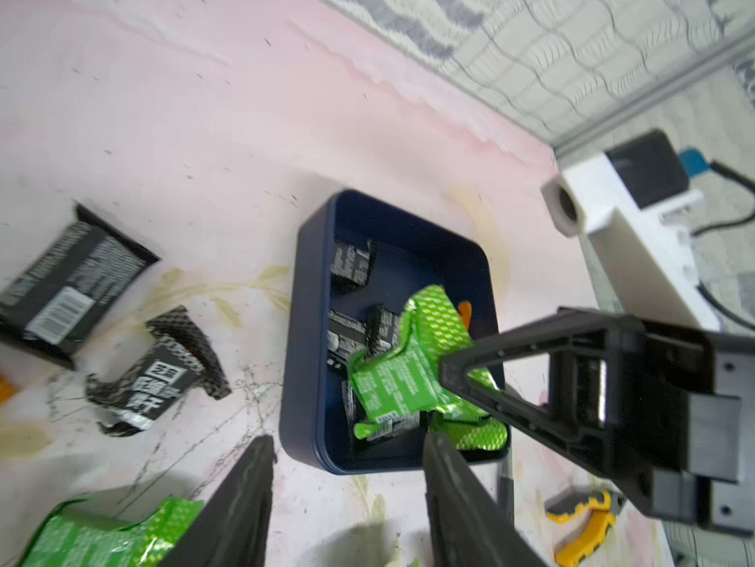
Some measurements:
- If a horizontal line swept up the image from its bottom edge, which would it touch first, the green packet at [77, 537] or the black packet at [45, 312]?
- The green packet
- Viewing the camera frame through a mirror by mistake, on which side of the gripper would the black packet at [45, 312] seem to be, right or left?
- Right
- After spinning the image a full circle, would the green packet at [77, 537] lie left or right of centre?
- Left
- Turned upside down by a half turn, would the image show the black packet at [45, 312] in its left half?
- No
